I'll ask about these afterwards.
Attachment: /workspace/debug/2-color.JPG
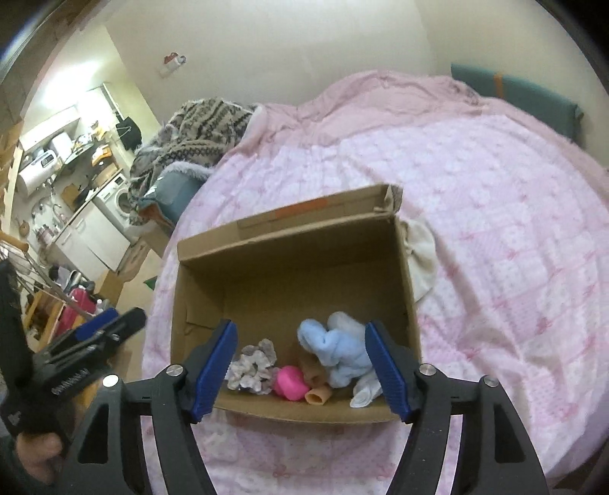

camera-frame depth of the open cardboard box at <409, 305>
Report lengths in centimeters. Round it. 18 centimetres.
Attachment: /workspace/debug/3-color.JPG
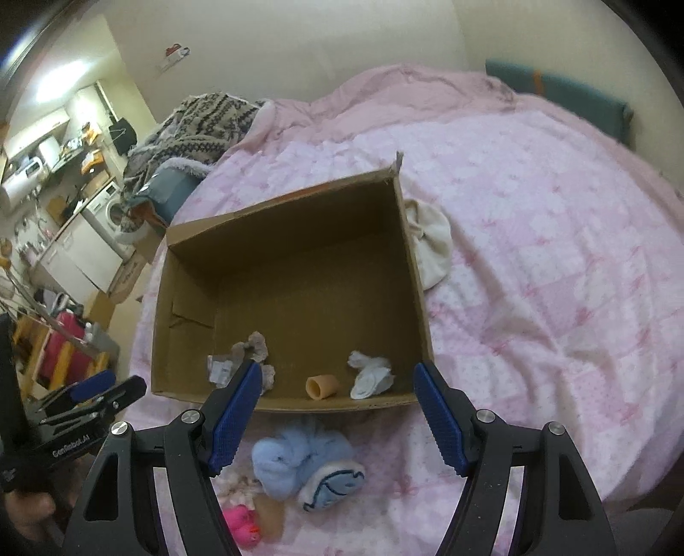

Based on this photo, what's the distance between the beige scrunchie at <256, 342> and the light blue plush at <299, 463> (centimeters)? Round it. 16 centimetres.
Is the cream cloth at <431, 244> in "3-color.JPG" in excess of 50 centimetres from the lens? No.
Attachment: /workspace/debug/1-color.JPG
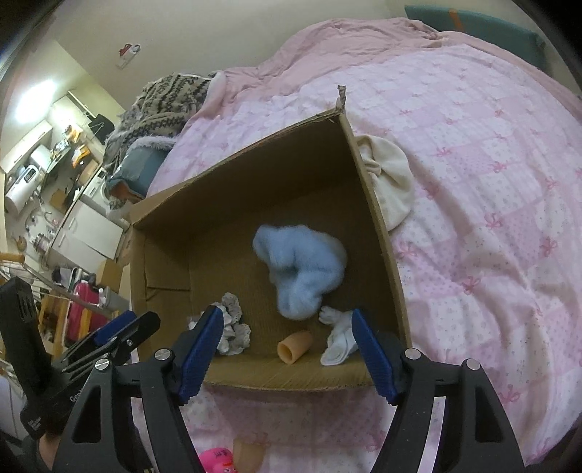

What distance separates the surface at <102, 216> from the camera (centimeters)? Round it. 202 centimetres.
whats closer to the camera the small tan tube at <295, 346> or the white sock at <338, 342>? The white sock.
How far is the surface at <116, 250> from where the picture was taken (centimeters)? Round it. 213 centimetres.
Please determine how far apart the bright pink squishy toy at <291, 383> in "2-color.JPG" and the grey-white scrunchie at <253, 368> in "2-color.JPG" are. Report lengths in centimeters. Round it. 6 centimetres.
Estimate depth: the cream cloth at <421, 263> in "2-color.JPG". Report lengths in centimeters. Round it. 31 centimetres.
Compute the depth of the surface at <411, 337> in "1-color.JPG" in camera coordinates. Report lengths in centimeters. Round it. 17 centimetres.
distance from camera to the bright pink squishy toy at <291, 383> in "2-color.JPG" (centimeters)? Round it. 25 centimetres.
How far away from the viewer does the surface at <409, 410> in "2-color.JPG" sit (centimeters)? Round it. 6 centimetres.
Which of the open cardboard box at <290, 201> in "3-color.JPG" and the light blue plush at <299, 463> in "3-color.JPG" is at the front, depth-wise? The light blue plush.
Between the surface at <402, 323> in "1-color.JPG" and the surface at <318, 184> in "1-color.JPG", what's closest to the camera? The surface at <402, 323> in "1-color.JPG".
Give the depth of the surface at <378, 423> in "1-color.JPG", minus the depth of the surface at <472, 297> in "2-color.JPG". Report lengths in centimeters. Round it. -12 centimetres.
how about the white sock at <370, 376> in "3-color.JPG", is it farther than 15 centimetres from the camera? Yes.
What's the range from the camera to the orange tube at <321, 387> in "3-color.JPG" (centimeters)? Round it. 23 centimetres.
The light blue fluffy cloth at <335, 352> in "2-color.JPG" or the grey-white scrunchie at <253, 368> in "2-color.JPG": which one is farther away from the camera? The grey-white scrunchie.
